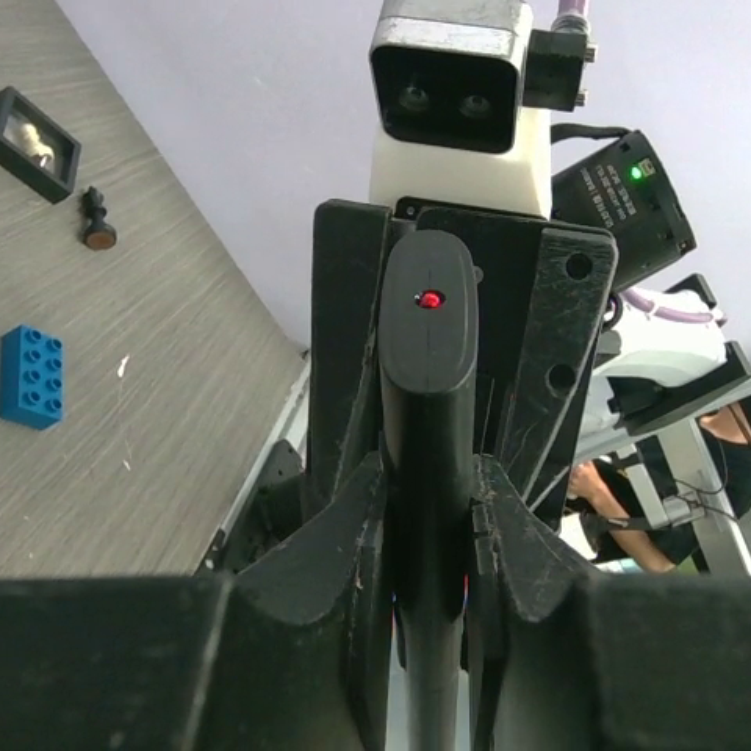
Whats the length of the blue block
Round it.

roughly 7 centimeters

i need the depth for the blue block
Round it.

roughly 43 centimeters

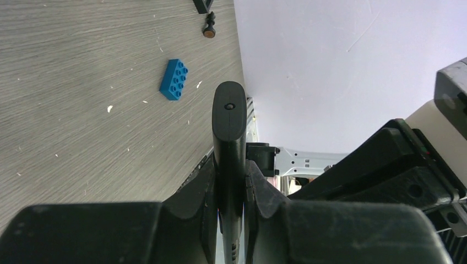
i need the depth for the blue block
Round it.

roughly 39 centimeters

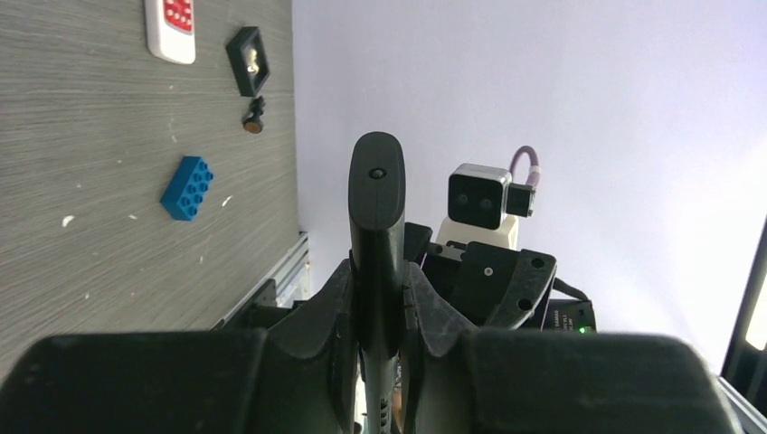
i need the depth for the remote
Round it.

roughly 37 centimeters

